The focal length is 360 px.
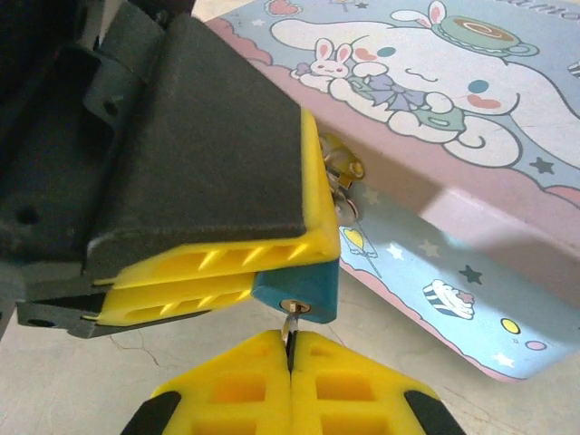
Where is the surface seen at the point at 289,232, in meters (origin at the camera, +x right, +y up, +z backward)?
(0.001, -0.003, -0.066)

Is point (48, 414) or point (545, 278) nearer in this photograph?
point (545, 278)

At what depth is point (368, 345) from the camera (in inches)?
5.96

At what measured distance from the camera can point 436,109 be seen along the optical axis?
0.12 metres

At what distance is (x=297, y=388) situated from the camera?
6.5 cm

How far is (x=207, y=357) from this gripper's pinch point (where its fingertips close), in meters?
0.08

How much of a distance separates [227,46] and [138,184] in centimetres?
4.1

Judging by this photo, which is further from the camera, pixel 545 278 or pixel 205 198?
pixel 545 278

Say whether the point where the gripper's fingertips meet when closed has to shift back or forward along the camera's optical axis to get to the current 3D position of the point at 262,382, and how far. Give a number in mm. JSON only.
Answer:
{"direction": "back", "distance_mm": 23}

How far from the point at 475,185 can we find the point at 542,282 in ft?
0.10

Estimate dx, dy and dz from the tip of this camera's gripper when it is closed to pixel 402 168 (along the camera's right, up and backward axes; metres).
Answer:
(0.033, 0.050, -0.011)

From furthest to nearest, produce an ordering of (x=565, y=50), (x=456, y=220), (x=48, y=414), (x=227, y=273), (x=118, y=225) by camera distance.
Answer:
(x=48, y=414) > (x=565, y=50) > (x=456, y=220) > (x=227, y=273) > (x=118, y=225)

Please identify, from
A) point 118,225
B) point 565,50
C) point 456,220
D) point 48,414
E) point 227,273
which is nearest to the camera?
point 118,225

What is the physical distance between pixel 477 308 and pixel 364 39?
0.11 m

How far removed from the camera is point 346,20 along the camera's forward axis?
15.3cm

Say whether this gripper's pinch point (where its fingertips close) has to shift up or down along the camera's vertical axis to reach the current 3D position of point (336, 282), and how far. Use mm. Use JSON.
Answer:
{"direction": "up", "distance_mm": 18}

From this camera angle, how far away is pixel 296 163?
0.07 m

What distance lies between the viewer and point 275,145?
7.0 centimetres

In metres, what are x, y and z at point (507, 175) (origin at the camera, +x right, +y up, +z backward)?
(0.061, 0.012, -0.098)

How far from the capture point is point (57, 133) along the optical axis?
5.4cm

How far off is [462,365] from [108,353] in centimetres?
15.5

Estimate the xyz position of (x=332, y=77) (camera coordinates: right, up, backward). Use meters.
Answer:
(0.017, 0.052, -0.131)

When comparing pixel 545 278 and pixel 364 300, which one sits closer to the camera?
pixel 545 278

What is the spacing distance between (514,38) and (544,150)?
5.9 cm

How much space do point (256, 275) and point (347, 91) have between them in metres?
0.07

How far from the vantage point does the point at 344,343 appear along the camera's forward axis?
15.3 cm

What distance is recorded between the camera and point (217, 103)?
0.213 ft
